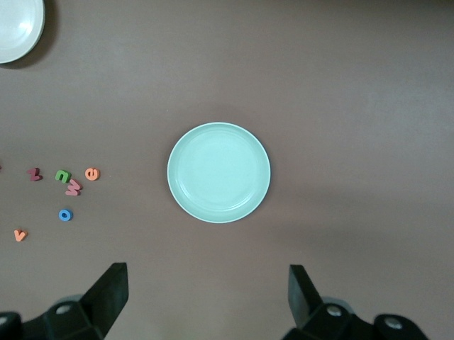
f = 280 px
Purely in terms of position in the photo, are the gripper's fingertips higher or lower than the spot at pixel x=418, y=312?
higher
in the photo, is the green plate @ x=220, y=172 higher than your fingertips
yes
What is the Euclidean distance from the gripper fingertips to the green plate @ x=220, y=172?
roughly 390 mm
